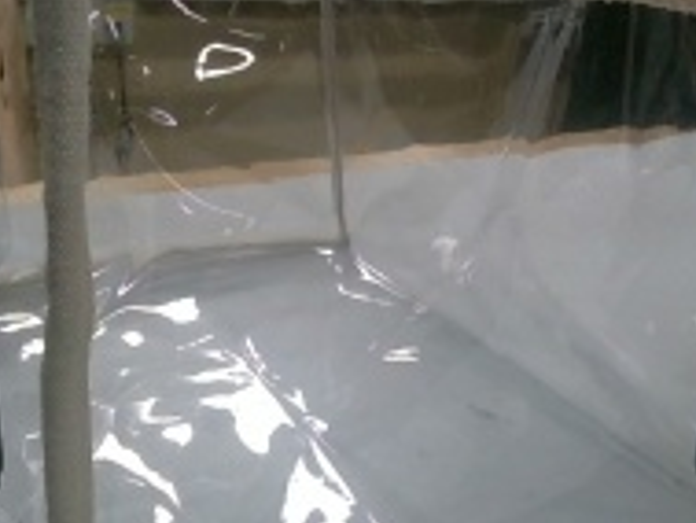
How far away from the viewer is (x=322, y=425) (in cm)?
26.2

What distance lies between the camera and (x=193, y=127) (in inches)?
17.15

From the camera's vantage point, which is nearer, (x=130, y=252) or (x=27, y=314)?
(x=27, y=314)

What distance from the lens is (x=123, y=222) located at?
41.3cm

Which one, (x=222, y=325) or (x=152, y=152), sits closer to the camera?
(x=222, y=325)

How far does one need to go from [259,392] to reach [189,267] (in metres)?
0.111

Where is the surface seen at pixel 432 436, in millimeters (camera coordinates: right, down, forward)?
(27, 58, 263)

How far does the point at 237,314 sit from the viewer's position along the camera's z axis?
32.9 centimetres

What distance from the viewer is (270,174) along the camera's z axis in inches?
17.78

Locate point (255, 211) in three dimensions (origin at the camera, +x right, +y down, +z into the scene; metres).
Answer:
(-0.052, -0.027, 0.445)

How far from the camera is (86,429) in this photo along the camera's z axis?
9.9 centimetres

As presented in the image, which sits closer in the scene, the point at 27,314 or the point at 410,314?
the point at 27,314

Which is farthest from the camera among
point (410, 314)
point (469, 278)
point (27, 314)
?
point (469, 278)

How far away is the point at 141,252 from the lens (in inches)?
14.88

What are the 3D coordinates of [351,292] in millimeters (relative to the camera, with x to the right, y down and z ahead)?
(1, 14, 362)

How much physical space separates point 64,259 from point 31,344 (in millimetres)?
212

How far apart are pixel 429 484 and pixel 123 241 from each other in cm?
21.6

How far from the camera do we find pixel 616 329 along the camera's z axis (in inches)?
13.56

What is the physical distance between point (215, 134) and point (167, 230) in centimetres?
6.5

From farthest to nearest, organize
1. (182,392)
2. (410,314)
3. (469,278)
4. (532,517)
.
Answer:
(469,278), (410,314), (182,392), (532,517)

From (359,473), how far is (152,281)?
0.500 ft

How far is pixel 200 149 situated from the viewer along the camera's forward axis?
17.40 inches

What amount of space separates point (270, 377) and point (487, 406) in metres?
0.077
